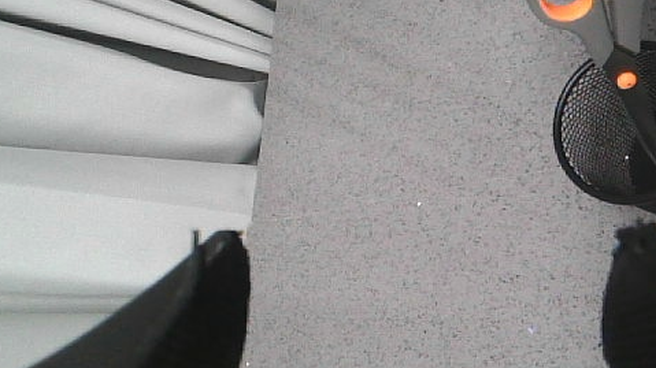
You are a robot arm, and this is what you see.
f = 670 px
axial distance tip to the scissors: 210 millimeters
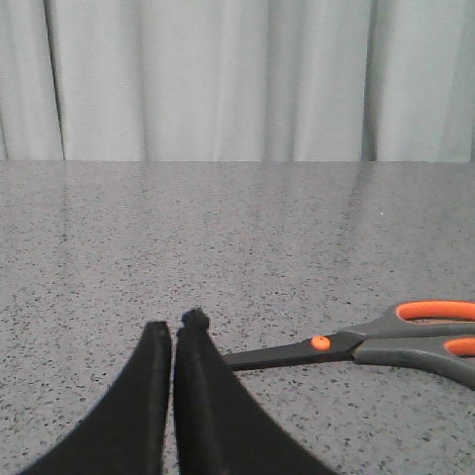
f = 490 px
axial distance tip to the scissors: 144 millimeters
